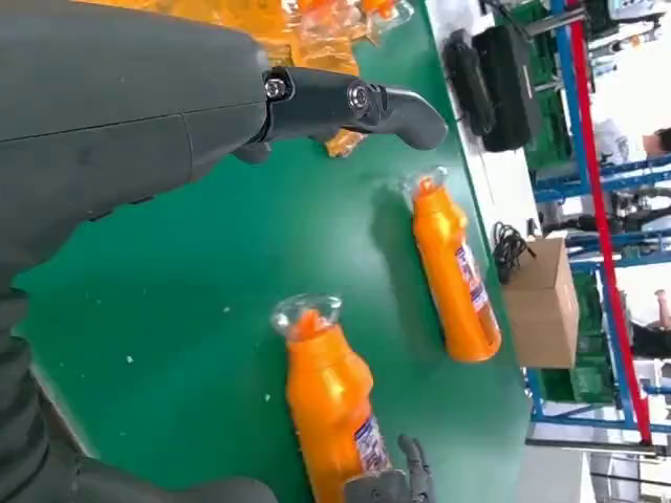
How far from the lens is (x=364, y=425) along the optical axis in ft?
1.207

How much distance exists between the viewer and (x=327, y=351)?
1.199 feet

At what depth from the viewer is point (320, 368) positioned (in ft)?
1.185

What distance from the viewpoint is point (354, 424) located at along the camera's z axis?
1.180 ft

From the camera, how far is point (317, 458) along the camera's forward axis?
359mm

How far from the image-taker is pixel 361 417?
366mm

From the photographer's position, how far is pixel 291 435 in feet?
1.270

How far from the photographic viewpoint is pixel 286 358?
1.301 ft
